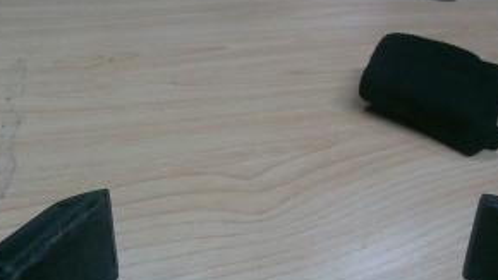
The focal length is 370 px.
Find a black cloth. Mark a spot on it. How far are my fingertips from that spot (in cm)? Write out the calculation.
Where the fingertips would meet: pixel (287, 219), depth ~ 11.4 cm
Black cloth: pixel (431, 86), depth ~ 23.4 cm
Forward = object depth - fingertip depth = 23.4 - 11.4 = 12.0 cm
Right of the fingertips ~ 10.1 cm
Down from the fingertips ~ -7.5 cm
Straight-line distance = sqrt(forward**2 + right**2 + down**2) = sqrt(12.0**2 + 10.1**2 + (-7.5)**2) = 17.4 cm
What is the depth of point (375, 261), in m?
0.166
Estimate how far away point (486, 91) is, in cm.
24.1
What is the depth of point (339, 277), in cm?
15.8
